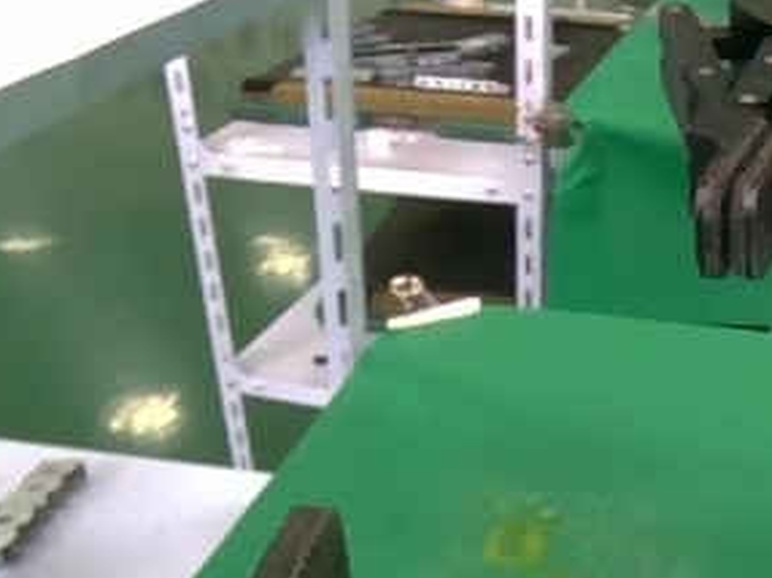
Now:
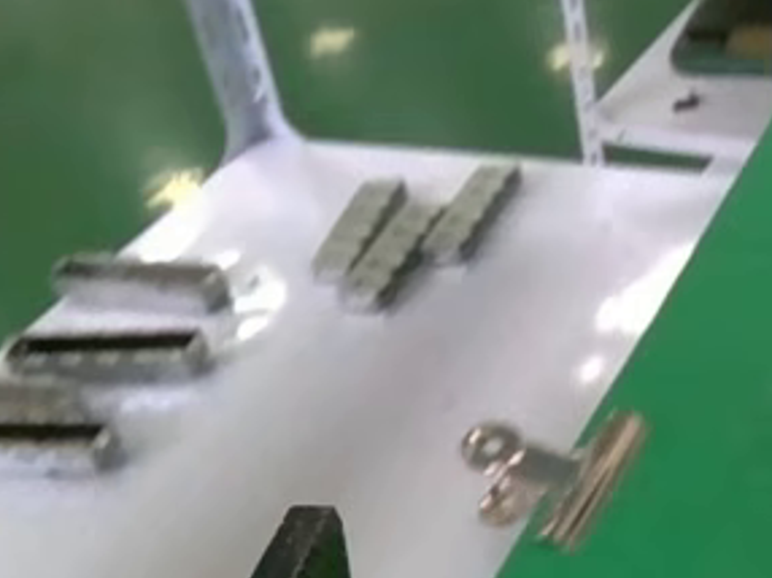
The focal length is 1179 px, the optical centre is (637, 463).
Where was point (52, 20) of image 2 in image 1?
out of view
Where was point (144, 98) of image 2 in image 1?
out of view
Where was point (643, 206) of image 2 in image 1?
[201, 507]
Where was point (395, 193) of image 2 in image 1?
out of view
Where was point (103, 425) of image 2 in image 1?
out of view
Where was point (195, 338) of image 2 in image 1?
out of view
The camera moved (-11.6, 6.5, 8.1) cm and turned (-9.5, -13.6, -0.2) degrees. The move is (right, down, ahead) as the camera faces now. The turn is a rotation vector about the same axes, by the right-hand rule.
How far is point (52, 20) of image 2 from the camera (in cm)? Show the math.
Same point in image 1: out of view, so can't triangulate
Depth by eye ~ 315.8 cm
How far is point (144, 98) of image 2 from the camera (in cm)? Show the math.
Same point in image 1: out of view, so can't triangulate
Depth by eye ~ 277.1 cm
